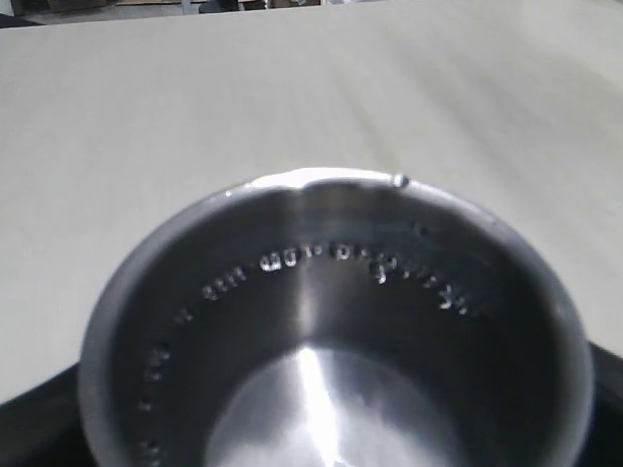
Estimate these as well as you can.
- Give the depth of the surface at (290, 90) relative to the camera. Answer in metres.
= 0.376
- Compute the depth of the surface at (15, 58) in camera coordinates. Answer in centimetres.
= 42.5
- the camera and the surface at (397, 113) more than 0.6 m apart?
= no
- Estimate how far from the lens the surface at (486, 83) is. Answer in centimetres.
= 38.1
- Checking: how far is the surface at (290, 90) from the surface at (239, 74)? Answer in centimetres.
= 5.0
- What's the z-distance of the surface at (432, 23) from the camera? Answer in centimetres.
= 48.7
